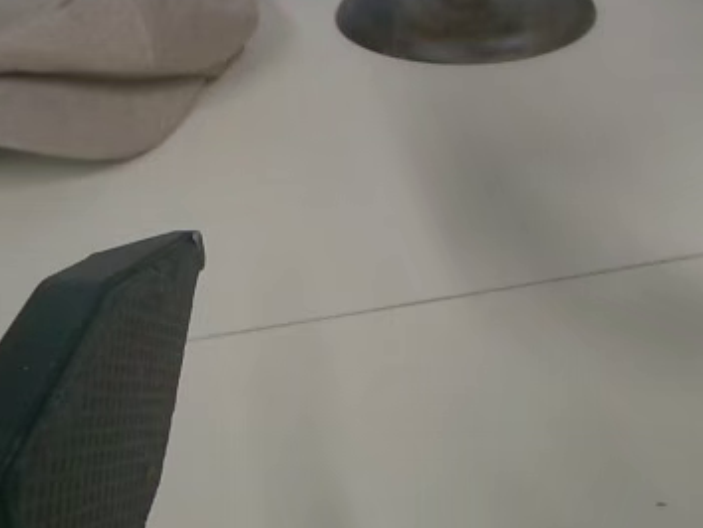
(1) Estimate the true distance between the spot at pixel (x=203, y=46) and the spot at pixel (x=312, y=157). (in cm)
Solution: 9.5 cm
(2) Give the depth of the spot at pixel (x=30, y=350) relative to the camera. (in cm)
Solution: 7.0 cm
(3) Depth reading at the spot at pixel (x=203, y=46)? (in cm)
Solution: 39.5 cm
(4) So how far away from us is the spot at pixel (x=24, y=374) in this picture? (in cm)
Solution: 6.7 cm
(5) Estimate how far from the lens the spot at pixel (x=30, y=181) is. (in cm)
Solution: 35.5 cm
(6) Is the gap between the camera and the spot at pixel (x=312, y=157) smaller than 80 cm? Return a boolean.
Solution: true
